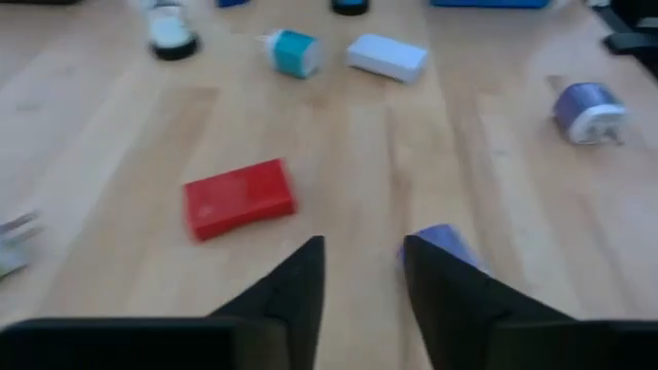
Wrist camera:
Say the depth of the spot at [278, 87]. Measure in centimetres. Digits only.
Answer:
28.0
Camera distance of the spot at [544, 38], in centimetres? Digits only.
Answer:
32.9
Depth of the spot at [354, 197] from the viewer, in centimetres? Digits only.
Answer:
21.0
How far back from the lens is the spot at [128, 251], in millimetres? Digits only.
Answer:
188
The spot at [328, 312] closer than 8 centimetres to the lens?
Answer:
No
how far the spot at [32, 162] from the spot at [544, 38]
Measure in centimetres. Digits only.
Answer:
45.2
